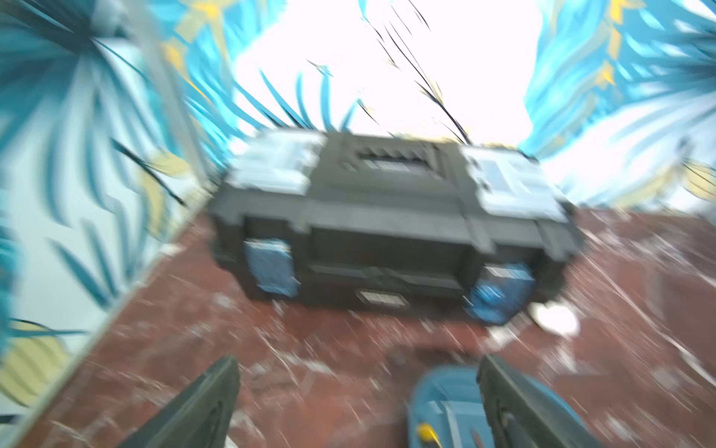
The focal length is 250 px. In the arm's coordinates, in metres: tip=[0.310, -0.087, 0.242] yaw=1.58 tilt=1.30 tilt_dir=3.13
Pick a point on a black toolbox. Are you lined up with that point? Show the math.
Black toolbox: at (387, 225)
Going straight down, the gripper lands: below the image
Gap right in the image ≈ 0.036 m
Gap up in the image ≈ 0.147 m
Image right, in the arm's axes = (cos(yaw), sin(yaw)) = (cos(1.58), sin(1.58)) = (-0.009, 1.000)
Image up, in the arm's axes = (-sin(yaw), cos(yaw)) = (-1.000, -0.009)
Move = gap right * image right + gap up * image up = 0.036 * (-0.009, 1.000) + 0.147 * (-1.000, -0.009) = (-0.147, 0.035) m
Goal = tip + move = (0.310, -0.087) + (-0.147, 0.035) = (0.163, -0.052) m
Length of the move = sqrt((-0.147)^2 + 0.035^2) = 0.151 m
Lined up (within 0.02 m)? 0.151 >= 0.02, so no
